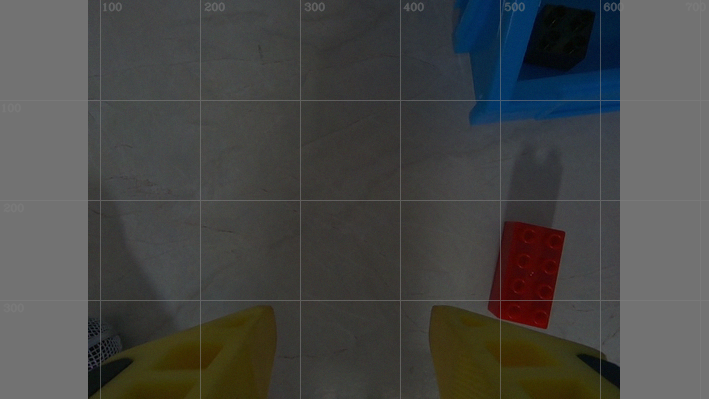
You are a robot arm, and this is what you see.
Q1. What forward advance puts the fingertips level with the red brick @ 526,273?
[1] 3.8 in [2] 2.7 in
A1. [1] 3.8 in

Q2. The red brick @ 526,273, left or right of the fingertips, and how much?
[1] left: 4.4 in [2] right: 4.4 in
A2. [2] right: 4.4 in

